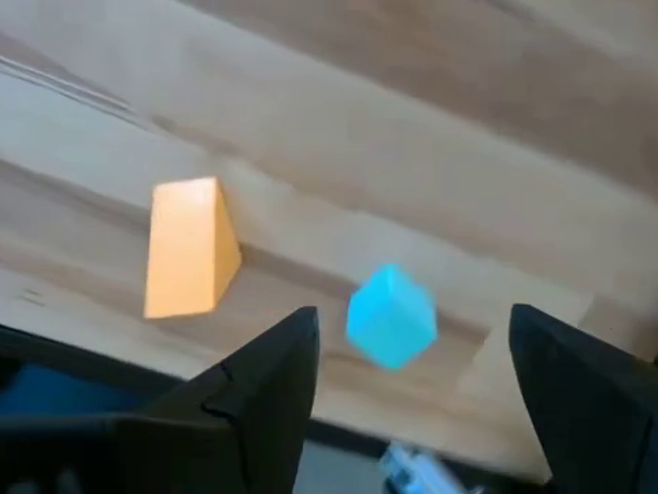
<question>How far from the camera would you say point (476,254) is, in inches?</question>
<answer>7.9</answer>
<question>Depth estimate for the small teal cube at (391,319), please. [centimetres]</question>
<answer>18.4</answer>
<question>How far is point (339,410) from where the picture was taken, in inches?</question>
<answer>10.1</answer>
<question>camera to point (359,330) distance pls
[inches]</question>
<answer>7.4</answer>
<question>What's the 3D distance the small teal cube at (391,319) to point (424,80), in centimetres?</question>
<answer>9.6</answer>
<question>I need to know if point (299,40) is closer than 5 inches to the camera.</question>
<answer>no</answer>
